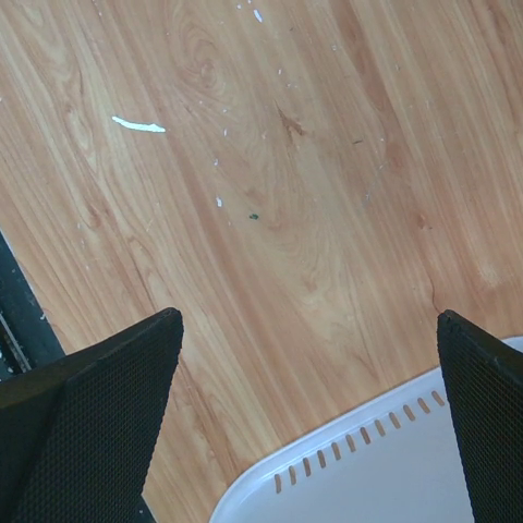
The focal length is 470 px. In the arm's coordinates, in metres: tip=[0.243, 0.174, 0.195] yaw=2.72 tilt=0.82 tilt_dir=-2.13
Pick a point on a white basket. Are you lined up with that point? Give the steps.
White basket: at (371, 471)
Where the gripper would land if it went straight down: (283, 271)
Gap right in the picture ≈ 0.059 m
Gap up in the picture ≈ -0.140 m
Picture right, in the arm's axes = (cos(yaw), sin(yaw)) = (cos(2.72), sin(2.72)) = (-0.912, 0.409)
Picture up, in the arm's axes = (-sin(yaw), cos(yaw)) = (-0.409, -0.912)
Move = gap right × picture right + gap up × picture up = 0.059 × (-0.912, 0.409) + (-0.140) × (-0.409, -0.912) = (0.003, 0.152) m
New position = tip + move = (0.243, 0.174) + (0.003, 0.152) = (0.246, 0.326) m
Distance to move = √(0.003² + 0.152²) = 0.152 m
Lined up (within 0.02 m)? 0.152 ≥ 0.02, so no
